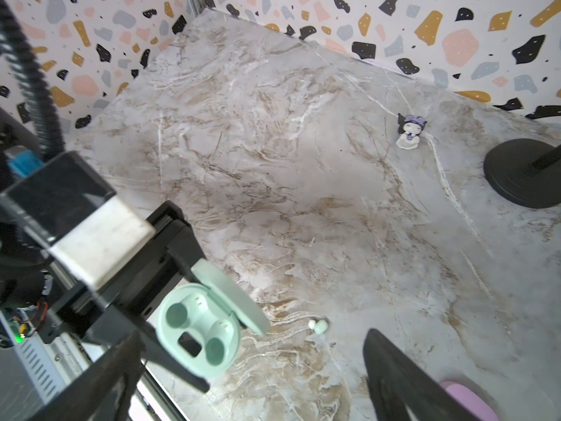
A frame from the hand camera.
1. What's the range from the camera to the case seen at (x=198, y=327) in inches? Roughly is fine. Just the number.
6
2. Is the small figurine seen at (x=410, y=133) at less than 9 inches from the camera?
nope
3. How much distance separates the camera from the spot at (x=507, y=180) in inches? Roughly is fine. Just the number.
16
